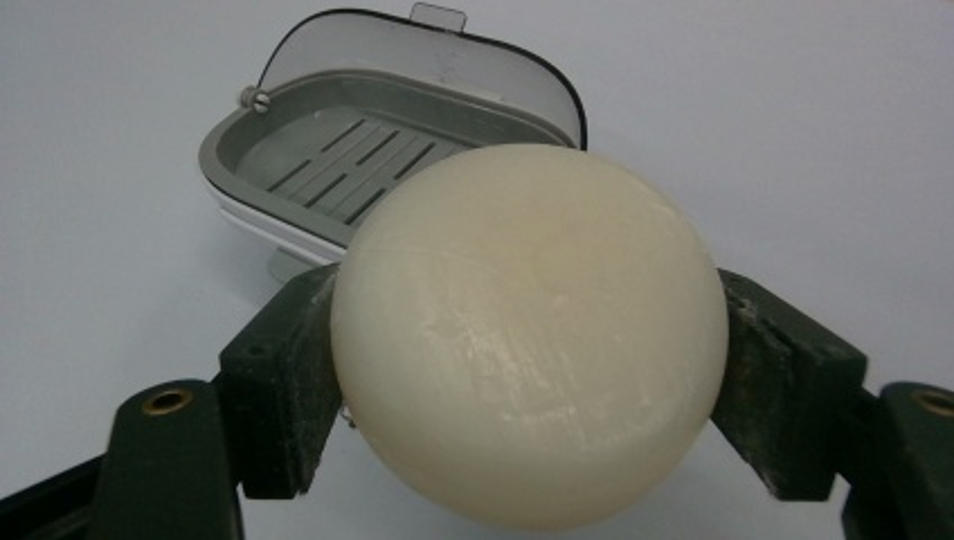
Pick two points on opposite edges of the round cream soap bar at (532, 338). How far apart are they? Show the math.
Real size ≈ 5.6 cm
Edges: (389, 195), (666, 472)
Apparent size = √((666 - 389)² + (472 - 195)²) = 392 px
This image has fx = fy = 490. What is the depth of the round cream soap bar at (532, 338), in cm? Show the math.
Depth = focal length · real size / apparent size = 490 · 5.6 / 392 = 7.0 cm
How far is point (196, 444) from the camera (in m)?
0.06
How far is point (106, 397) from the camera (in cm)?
17.7
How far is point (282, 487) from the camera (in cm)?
6.7
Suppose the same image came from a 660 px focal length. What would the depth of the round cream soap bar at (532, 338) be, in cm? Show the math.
Depth = focal length · real size / apparent size = 660 · 5.6 / 392 = 9.4 cm
